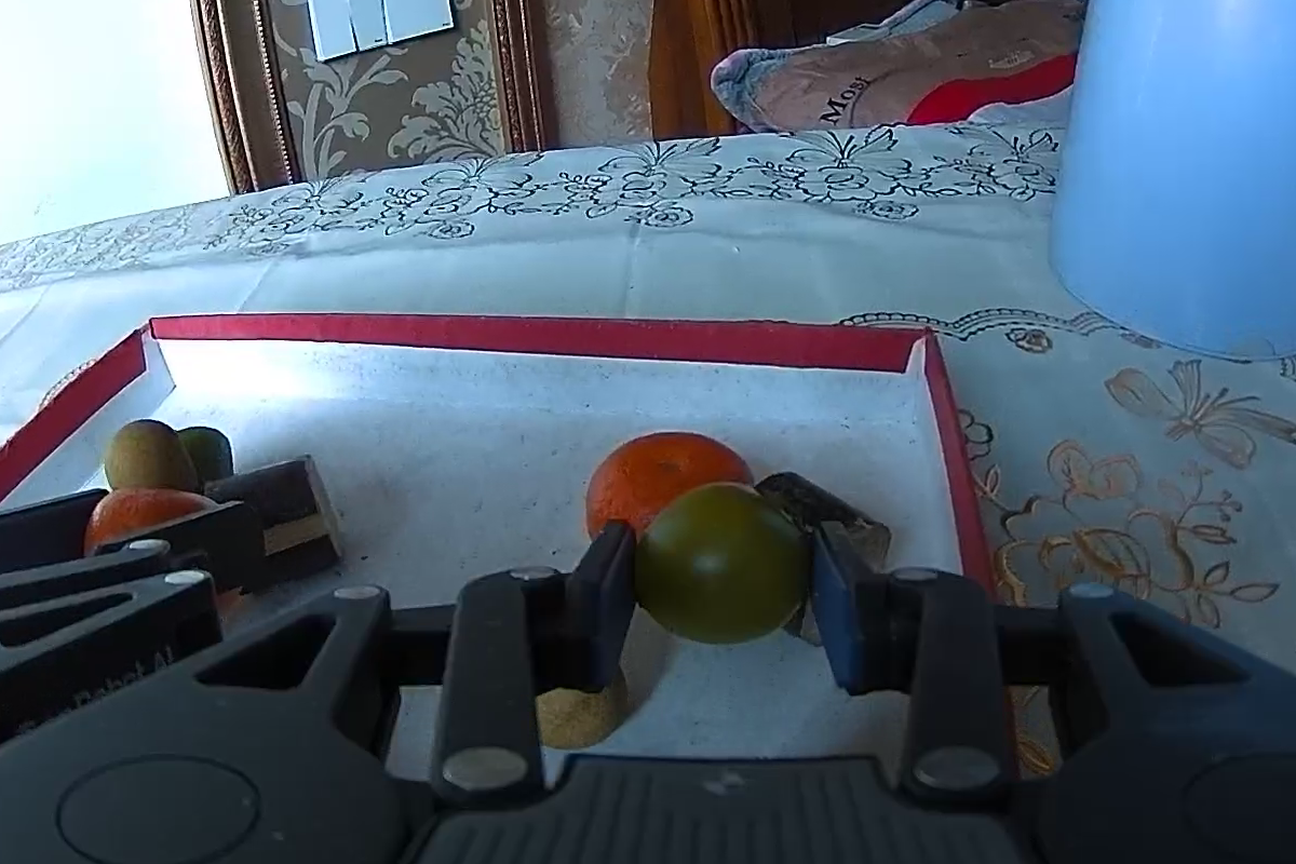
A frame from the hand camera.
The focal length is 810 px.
1. If this photo were mirrored left-to-right, would the green fruit at (724, 566) appear on the left or right of the light blue kettle?
right
2. In standard image coordinates, where y grows downward, which of the green fruit at (724, 566) or the light blue kettle has the larger y value?
the green fruit
3. Would it be false to say the light blue kettle is to the left of the green fruit at (724, 566) from the camera's view?
yes
4. If a scanner read this picture from top to bottom, which of the green fruit at (724, 566) or the light blue kettle would get scanned last?
the green fruit
